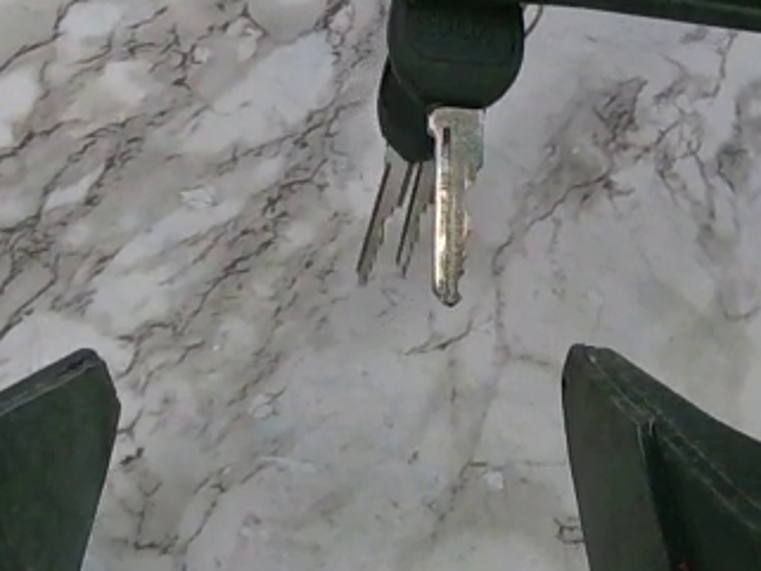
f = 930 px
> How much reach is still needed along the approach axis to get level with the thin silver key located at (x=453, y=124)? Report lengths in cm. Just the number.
2.8
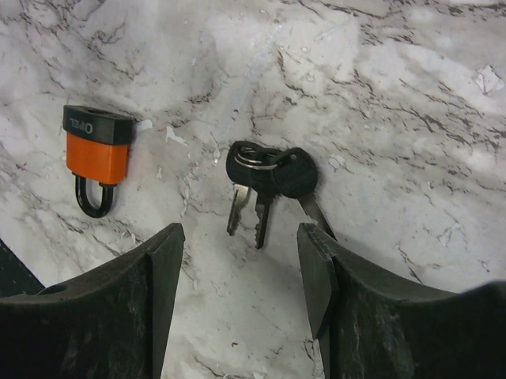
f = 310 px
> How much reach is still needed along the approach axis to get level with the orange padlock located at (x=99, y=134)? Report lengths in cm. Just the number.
6.2
